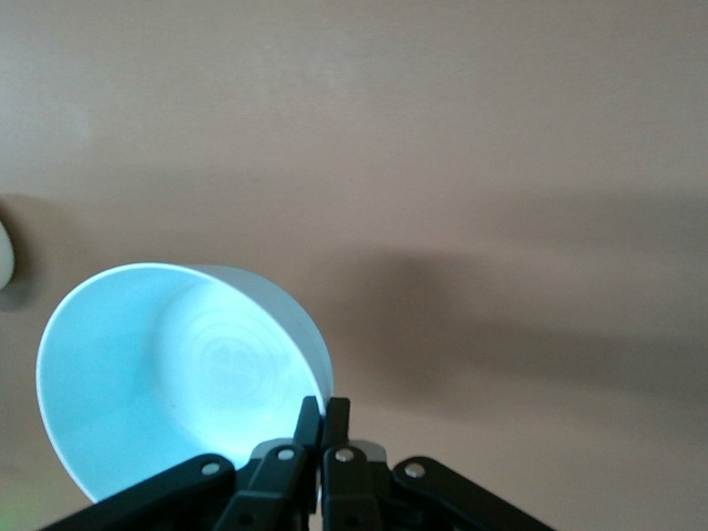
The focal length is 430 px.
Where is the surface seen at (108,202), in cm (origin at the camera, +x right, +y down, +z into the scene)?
(-20.5, -5.3, 35.2)

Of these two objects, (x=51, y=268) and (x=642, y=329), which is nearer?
(x=642, y=329)

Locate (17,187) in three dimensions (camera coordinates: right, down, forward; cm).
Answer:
(-30.3, -7.1, 37.9)

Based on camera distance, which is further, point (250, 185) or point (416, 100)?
point (250, 185)

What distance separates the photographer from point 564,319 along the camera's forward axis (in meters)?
0.267

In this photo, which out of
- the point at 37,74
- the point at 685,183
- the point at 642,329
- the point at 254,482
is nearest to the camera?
the point at 254,482

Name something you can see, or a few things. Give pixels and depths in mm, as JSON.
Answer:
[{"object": "bowl", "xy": [178, 371], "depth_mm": 199}]

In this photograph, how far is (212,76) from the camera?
29.3cm

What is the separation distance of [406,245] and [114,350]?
0.179 m

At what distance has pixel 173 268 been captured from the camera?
0.491 feet

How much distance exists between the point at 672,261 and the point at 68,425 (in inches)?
12.16

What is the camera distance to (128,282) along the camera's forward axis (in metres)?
0.170

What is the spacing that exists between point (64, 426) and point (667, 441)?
332mm

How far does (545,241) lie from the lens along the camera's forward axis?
0.847 feet

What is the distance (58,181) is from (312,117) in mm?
242

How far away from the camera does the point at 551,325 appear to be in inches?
10.66

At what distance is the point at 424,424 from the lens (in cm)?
32.2

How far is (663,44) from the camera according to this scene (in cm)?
21.5
